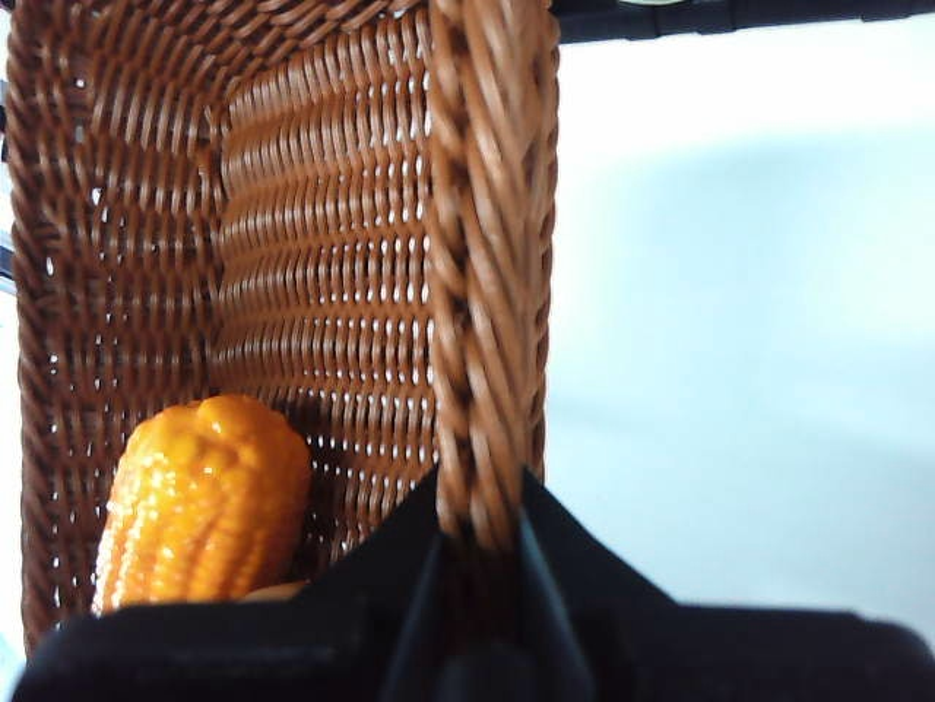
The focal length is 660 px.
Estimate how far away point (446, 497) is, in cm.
10.7
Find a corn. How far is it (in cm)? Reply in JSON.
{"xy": [205, 505], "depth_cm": 17.0}
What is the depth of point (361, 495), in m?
0.193
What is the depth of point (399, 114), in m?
0.195
